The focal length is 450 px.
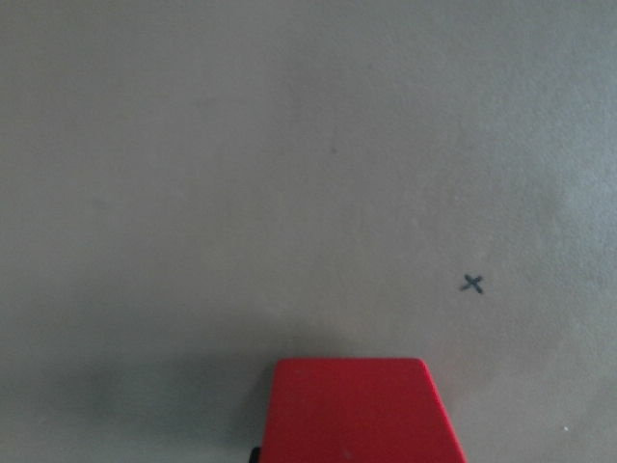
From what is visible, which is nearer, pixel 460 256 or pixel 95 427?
pixel 460 256

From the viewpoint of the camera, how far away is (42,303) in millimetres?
161

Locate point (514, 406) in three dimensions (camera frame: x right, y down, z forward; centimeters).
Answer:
(7.8, 6.7, 17.0)

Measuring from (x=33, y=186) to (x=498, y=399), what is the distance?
184 millimetres

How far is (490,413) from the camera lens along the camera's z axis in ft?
0.560

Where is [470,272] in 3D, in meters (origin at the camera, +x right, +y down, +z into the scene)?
(0.056, 0.015, 0.156)

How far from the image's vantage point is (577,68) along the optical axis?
0.137 meters

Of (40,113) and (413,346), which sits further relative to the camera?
(413,346)

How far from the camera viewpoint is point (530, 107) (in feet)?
0.462

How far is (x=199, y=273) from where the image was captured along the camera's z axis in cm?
15.7

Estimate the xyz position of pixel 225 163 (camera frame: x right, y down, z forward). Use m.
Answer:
(-0.028, -0.022, 0.147)

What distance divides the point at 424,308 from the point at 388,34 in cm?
9.2

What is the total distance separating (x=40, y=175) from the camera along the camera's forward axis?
0.148 meters

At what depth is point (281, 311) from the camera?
6.32 inches

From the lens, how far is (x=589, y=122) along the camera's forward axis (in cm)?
14.2

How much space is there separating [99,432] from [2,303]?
6.2 cm

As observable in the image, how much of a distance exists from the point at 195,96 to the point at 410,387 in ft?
0.368

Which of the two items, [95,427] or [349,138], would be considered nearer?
[349,138]

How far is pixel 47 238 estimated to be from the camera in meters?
0.154

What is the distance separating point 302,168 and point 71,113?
7.6 centimetres
